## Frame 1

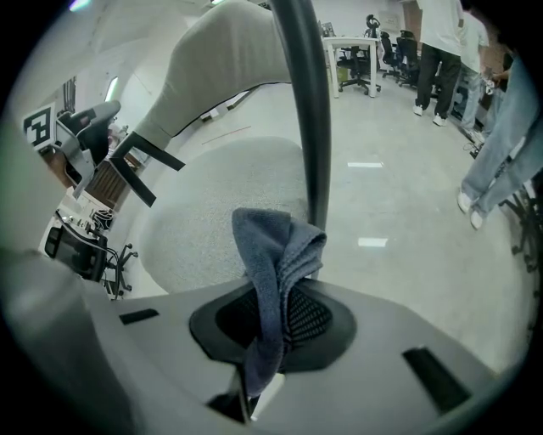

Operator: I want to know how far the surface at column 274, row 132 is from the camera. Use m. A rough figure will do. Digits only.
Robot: 1.2
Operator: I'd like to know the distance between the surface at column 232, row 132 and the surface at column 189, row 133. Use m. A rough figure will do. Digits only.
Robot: 1.8
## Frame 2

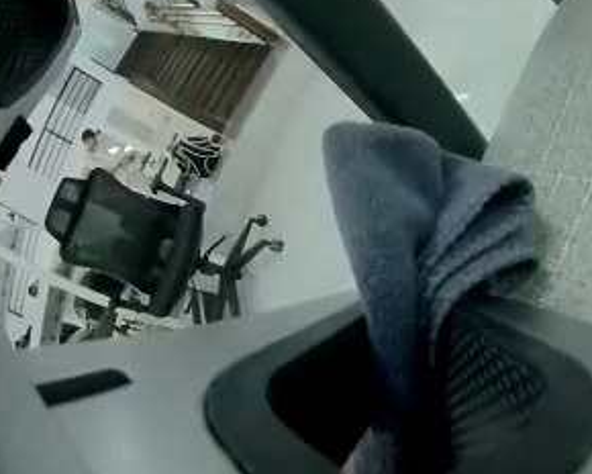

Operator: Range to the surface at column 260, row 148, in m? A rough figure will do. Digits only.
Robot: 2.3
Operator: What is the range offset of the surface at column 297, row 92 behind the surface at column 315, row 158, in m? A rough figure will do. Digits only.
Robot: 0.6
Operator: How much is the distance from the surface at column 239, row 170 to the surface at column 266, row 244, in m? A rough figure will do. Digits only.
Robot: 1.0
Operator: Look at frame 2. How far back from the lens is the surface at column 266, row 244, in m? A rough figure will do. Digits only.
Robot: 1.6
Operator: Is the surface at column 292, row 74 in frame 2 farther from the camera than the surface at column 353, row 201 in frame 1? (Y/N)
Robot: Y
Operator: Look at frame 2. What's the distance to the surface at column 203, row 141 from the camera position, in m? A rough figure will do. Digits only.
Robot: 2.7
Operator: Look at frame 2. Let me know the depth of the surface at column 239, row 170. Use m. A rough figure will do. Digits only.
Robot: 2.4
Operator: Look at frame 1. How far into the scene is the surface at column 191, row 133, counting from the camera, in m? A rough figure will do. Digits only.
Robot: 2.4
